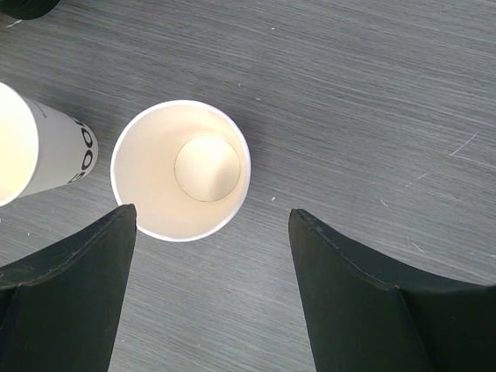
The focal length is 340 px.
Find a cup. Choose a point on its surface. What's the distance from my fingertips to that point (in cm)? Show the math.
Where the fingertips would meet: pixel (210, 215), depth ≈ 14.9 cm
Cup: pixel (6, 147), depth ≈ 27.1 cm
Forward = object depth - fingertip depth = 27.1 - 14.9 = 12.2 cm
Right of the fingertips ≈ -16.4 cm
Down from the fingertips ≈ -3.9 cm
Distance = √(forward² + right² + down²) = √(12.2² + (-16.4)² + (-3.9)²) = 20.8 cm
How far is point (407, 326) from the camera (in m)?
0.058
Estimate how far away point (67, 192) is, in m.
0.340
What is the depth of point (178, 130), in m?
0.267
